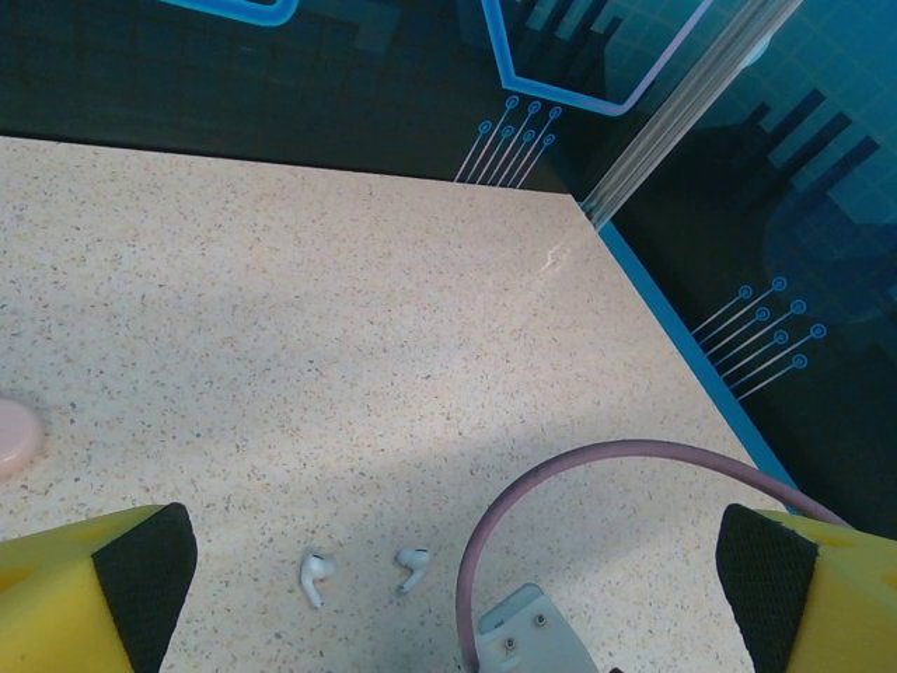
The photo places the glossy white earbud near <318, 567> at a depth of 35.4 centimetres.
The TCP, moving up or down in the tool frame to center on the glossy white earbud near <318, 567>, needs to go 22.2 centimetres down.
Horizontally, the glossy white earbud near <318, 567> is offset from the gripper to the left.
